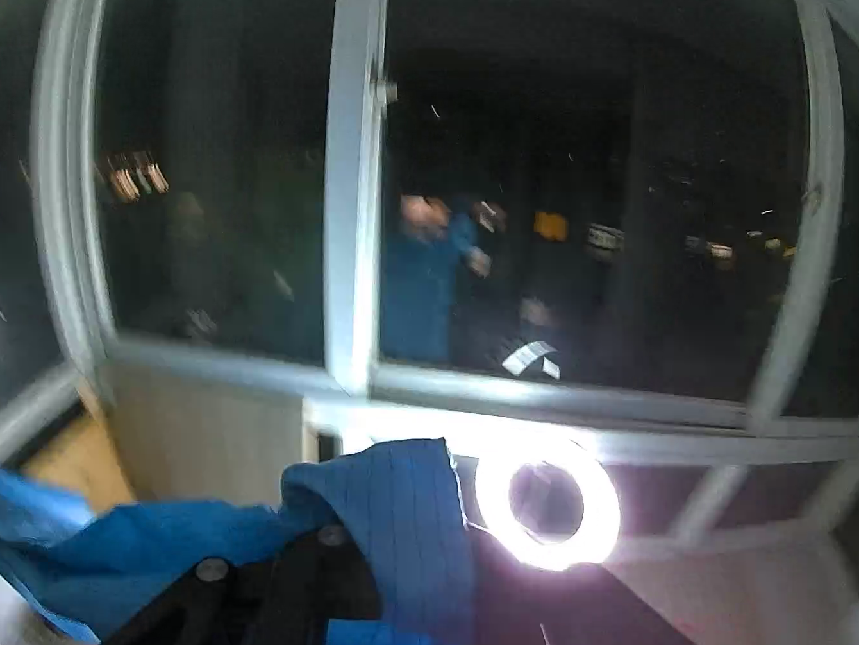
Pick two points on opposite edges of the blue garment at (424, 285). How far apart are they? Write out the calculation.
Actual size ≈ 12.4 cm
Endpoints: (381, 281), (454, 289)
Apparent size = √((454 - 381)² + (289 - 281)²) = 73 px
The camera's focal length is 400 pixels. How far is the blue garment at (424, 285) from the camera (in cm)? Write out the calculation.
Depth = focal length · actual size / apparent size = 400 · 12.4 / 73 = 67.9 cm
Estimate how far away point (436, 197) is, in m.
0.587
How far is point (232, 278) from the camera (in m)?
0.682
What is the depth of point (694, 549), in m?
0.782
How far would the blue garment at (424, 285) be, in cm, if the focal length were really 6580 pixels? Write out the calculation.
Depth = focal length · actual size / apparent size = 6580 · 12.4 / 73 = 1117.7 cm
